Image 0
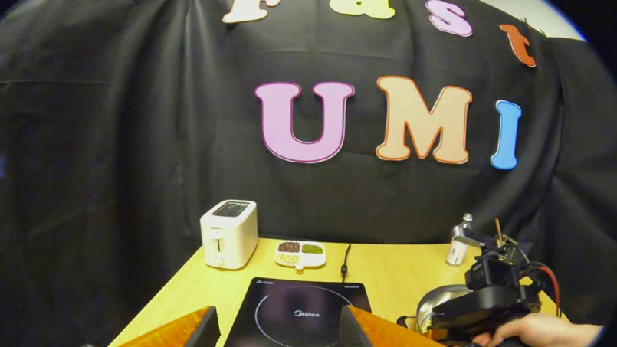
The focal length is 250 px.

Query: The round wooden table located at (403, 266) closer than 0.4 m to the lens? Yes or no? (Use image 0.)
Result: no
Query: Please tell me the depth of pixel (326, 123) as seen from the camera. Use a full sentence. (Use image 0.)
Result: Pixel (326, 123) appears at a camera distance of 0.764 m.
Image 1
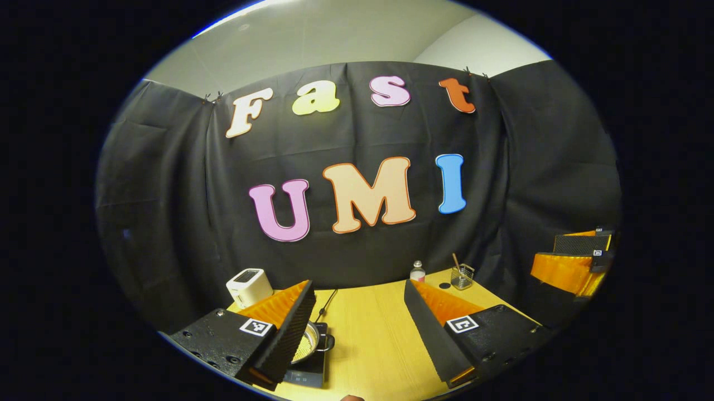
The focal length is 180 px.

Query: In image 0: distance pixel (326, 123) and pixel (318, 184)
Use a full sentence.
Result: From pixel (326, 123) to pixel (318, 184) it is 0.223 m.
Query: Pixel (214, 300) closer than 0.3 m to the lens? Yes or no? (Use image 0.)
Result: no
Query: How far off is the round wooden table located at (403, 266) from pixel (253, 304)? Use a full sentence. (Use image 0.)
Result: As the crow flies, pixel (253, 304) to the round wooden table located at (403, 266) is 0.468 m.
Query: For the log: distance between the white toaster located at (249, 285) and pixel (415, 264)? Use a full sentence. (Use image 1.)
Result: The 3D distance between the white toaster located at (249, 285) and pixel (415, 264) comes to 0.652 m.
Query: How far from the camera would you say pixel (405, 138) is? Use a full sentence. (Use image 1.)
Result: Measured from the camera, pixel (405, 138) is 0.683 m away.
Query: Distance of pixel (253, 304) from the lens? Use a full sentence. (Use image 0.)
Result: The depth of pixel (253, 304) is 0.403 m.
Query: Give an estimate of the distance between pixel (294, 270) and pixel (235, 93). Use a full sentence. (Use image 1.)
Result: From pixel (294, 270) to pixel (235, 93) it is 1.210 m.
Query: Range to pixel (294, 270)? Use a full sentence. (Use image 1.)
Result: Looking through the camera, pixel (294, 270) is about 0.739 m away.
